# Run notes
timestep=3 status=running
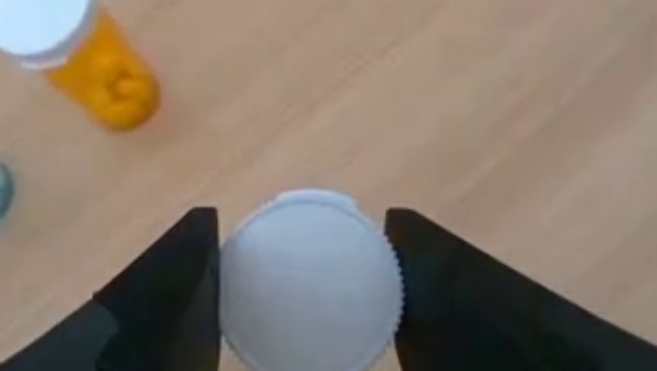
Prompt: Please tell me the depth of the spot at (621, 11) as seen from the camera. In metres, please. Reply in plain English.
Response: About 0.202m.

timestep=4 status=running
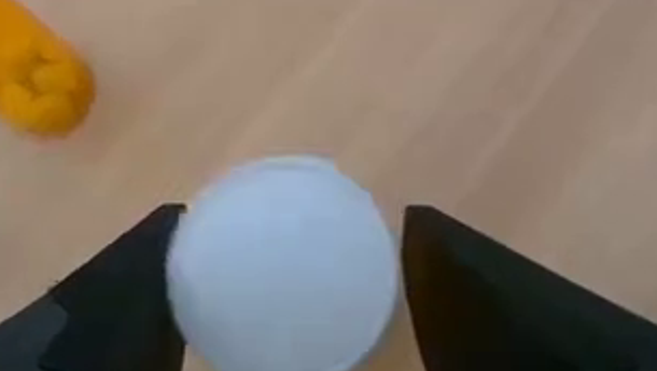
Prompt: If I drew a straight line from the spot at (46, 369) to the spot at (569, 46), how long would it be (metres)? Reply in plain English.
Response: I get 0.118m.

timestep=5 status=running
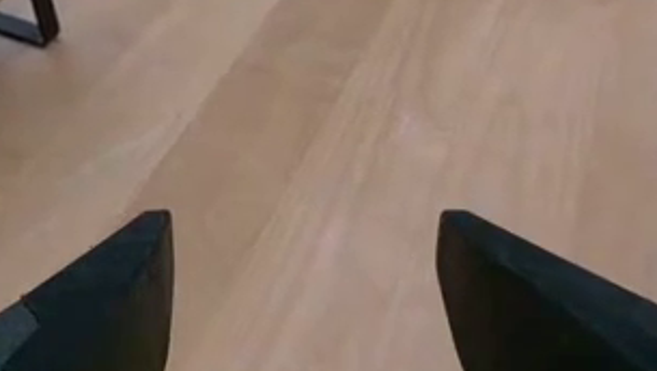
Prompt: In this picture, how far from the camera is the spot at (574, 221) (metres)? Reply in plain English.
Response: It's 0.247m away.

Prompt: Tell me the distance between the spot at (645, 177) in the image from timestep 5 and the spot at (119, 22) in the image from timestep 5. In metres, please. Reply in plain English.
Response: About 0.221m.

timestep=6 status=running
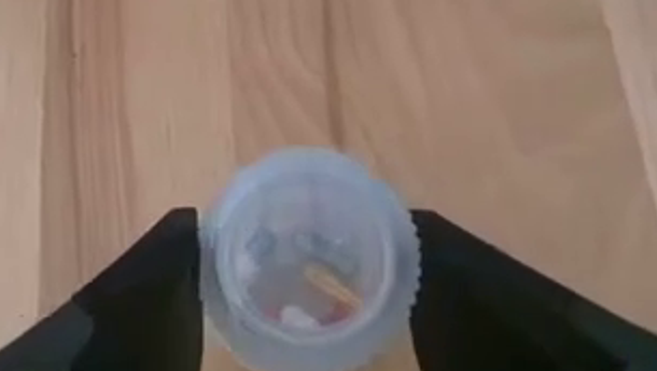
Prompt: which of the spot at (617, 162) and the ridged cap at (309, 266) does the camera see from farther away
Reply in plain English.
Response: the spot at (617, 162)

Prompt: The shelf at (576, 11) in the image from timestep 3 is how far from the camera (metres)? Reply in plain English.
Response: Roughly 0.203m from the viewpoint.

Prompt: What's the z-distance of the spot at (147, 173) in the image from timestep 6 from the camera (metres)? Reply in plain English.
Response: The camera is 0.161m from the spot at (147, 173) in the image from timestep 6.

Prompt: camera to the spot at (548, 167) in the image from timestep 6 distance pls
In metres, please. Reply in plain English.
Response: 0.169m or so.

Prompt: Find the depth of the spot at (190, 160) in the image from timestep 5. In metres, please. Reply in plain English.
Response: It's roughly 0.253m from the lens.

